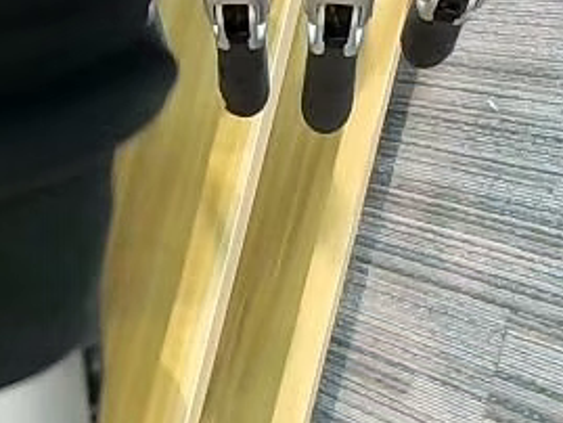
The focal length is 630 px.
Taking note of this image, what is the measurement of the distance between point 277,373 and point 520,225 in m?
0.249

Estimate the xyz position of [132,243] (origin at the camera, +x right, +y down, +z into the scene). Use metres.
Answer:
(-0.099, 0.020, 0.423)

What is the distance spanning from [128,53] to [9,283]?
0.022 metres

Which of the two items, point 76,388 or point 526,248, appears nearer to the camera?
point 76,388

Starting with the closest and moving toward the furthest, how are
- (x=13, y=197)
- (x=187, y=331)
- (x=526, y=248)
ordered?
(x=13, y=197)
(x=187, y=331)
(x=526, y=248)

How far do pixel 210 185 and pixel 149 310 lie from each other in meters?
0.093

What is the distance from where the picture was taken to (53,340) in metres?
0.061

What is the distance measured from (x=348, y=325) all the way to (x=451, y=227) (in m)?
0.143

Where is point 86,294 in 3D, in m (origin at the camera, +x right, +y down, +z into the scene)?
(-0.019, 0.008, 0.063)

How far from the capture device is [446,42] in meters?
0.160

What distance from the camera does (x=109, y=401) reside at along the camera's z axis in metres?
0.437

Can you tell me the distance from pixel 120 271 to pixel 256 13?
32.1 centimetres

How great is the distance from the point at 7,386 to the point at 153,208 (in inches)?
14.34

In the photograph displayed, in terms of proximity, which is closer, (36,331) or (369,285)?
(36,331)

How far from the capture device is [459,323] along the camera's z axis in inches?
23.04

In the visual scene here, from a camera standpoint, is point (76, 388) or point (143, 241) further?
point (143, 241)

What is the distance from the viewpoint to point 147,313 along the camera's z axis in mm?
424

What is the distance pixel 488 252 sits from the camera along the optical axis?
1.876ft

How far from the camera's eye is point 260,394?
577 mm

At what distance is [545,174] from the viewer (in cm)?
54.7

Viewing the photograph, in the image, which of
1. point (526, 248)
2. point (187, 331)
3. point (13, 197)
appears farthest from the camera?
point (526, 248)

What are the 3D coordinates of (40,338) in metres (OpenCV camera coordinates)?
(-0.022, 0.011, 0.059)

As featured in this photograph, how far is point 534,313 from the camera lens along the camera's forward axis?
1.814ft
